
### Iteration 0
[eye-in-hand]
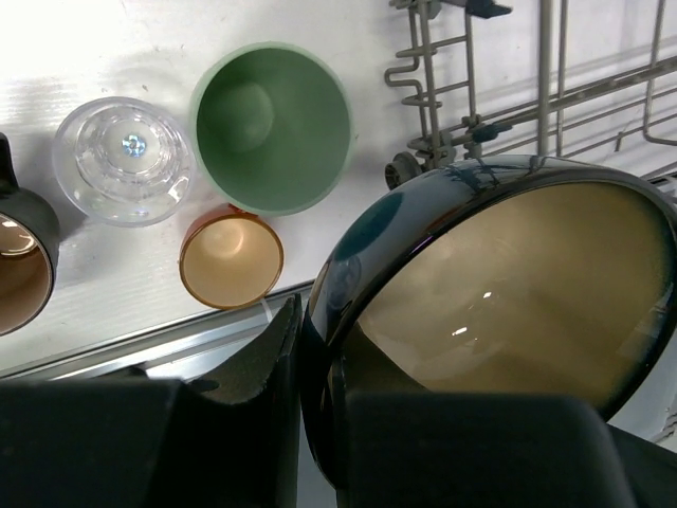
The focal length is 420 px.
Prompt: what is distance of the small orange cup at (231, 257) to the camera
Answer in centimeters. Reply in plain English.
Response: It's roughly 30.8 cm from the lens.


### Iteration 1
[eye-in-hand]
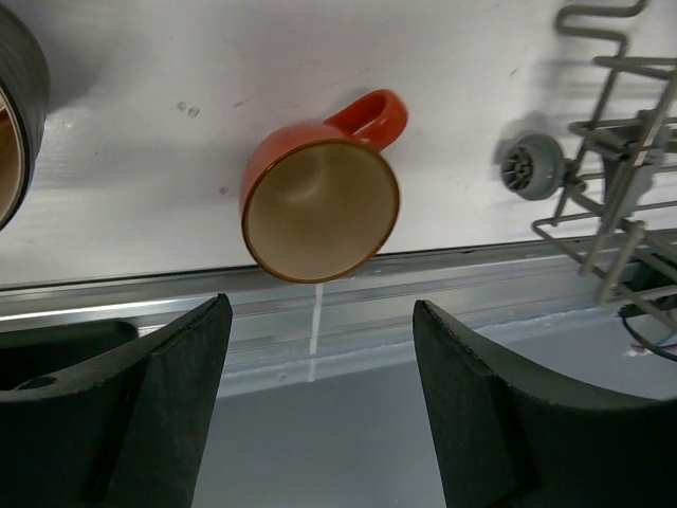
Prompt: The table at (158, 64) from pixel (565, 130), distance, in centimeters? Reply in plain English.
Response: Looks like 22.8 cm.


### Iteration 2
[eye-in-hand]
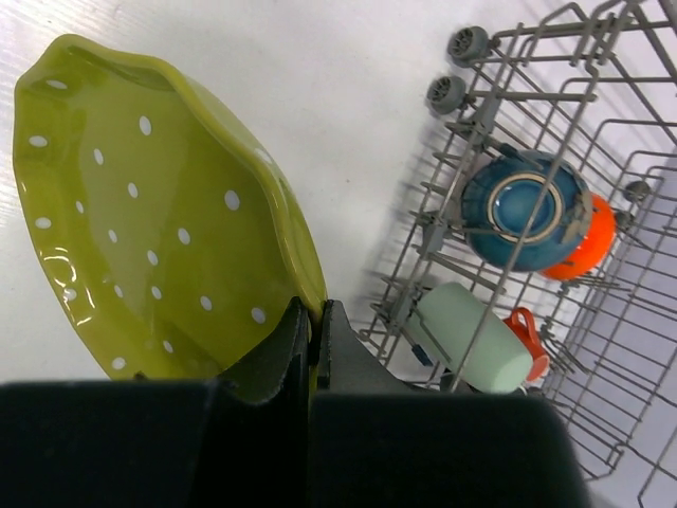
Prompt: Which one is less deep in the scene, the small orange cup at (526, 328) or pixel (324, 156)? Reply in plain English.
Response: Looks like pixel (324, 156).

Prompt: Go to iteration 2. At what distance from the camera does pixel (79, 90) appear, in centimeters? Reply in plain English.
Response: That's 18.9 cm.

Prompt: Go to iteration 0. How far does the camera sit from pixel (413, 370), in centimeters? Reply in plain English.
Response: Looks like 16.6 cm.

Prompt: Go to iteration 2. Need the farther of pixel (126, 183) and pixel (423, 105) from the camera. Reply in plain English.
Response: Pixel (423, 105) is further.

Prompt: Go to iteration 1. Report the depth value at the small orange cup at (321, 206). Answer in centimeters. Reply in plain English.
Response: Close to 19.9 cm.

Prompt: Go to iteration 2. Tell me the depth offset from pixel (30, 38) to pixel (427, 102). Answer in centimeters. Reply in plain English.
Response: 16.4 cm, approximately.

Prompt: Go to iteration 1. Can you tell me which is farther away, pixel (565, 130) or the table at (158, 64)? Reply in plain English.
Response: Pixel (565, 130).

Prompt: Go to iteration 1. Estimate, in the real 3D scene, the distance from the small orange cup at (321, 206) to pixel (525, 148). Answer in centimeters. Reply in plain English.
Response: roughly 11.4 cm

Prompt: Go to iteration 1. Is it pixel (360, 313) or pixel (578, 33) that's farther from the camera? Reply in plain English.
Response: Pixel (360, 313) is the farther one.

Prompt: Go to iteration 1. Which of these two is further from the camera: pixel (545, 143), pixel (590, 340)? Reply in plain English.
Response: Pixel (590, 340) sits farther back.

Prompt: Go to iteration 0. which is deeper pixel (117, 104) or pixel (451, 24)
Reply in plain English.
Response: Pixel (451, 24), it's more distant.

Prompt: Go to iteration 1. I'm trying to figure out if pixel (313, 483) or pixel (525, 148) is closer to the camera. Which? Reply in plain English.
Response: That's pixel (525, 148).

